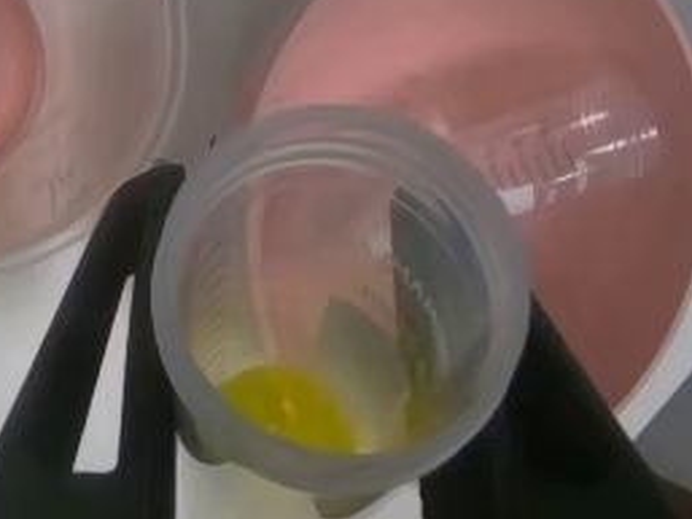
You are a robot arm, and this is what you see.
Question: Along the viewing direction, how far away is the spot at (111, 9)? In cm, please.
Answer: 24.0

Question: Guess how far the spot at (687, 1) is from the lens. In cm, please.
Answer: 32.9

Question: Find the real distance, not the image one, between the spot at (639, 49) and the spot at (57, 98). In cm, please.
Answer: 16.5

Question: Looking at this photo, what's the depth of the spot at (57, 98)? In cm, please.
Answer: 23.6

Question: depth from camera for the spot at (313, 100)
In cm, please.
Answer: 27.1

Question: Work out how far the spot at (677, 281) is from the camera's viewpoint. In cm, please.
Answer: 27.1

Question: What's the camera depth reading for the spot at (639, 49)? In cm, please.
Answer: 26.0

